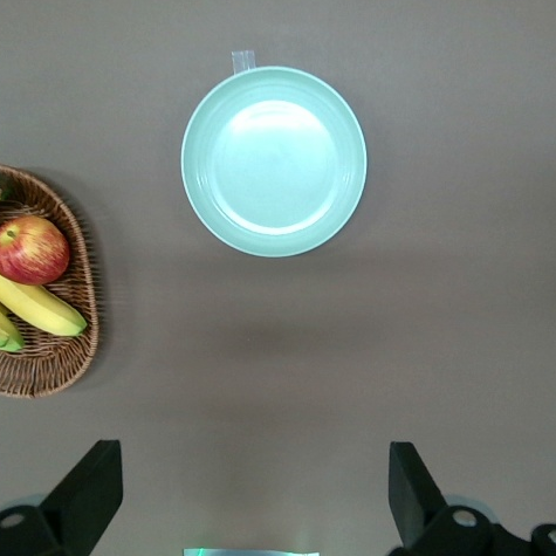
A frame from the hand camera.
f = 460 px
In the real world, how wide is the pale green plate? Roughly 0.20 m.
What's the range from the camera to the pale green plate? Roughly 0.50 m.
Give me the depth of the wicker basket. Roughly 0.56 m.
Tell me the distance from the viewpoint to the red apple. Roughly 0.47 m.
